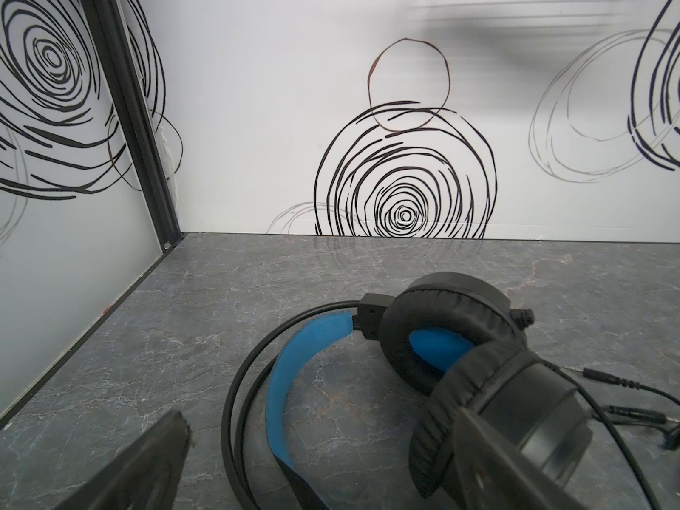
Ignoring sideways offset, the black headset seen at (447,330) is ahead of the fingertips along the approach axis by 9.4cm.
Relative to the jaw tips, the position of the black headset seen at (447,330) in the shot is higher.
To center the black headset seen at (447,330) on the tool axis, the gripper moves 9.0cm to the right and 4.3cm down.
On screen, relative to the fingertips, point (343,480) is lower.
